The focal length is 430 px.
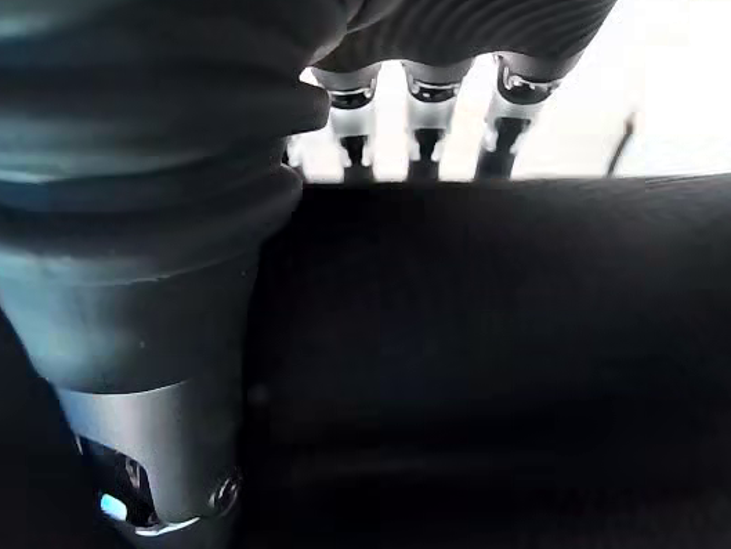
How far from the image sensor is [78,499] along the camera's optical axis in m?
0.079

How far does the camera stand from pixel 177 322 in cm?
6.8

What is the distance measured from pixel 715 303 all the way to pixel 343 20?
9.5 cm

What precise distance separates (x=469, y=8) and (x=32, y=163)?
0.361 ft

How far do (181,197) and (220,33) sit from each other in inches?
0.84

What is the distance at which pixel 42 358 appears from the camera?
67mm

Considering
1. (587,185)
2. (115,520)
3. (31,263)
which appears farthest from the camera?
(587,185)

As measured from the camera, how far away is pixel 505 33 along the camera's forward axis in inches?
5.16

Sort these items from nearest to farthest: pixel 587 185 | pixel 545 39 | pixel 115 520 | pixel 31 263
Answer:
pixel 31 263, pixel 115 520, pixel 587 185, pixel 545 39

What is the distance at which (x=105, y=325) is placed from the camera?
0.065 meters

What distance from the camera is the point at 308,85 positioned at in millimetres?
70

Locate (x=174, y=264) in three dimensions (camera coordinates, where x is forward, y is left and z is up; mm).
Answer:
(63, 28, 1)

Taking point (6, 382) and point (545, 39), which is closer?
point (6, 382)

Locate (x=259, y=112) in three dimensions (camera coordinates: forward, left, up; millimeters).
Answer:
(62, 15, 22)

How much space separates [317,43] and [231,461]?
0.246 ft

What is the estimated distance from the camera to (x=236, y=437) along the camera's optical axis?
0.271 ft

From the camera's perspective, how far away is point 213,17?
2.22 inches

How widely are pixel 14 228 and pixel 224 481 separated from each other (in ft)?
0.183

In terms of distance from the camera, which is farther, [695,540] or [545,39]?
[545,39]

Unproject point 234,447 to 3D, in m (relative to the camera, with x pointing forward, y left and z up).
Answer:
(0.082, 0.025, -0.034)

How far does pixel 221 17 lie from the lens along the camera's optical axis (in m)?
0.057

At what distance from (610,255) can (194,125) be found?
8.4 cm

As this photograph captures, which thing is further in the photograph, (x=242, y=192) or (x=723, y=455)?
(x=723, y=455)
